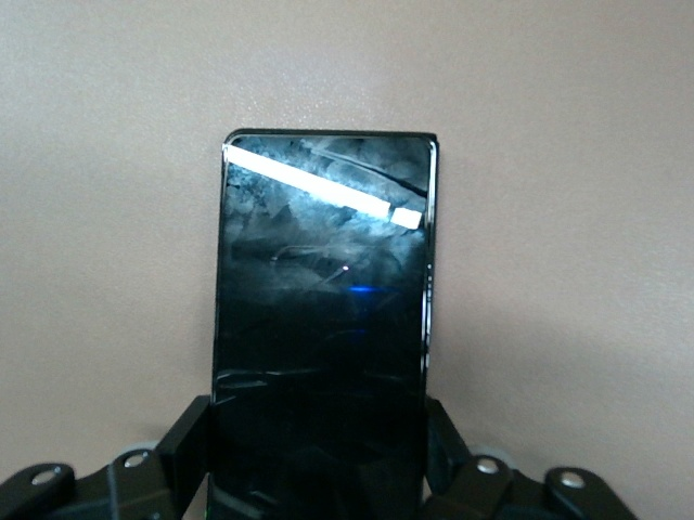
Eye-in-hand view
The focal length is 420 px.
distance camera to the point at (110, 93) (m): 0.152
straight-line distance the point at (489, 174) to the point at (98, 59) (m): 0.148
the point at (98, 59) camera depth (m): 0.152
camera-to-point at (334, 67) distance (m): 0.149
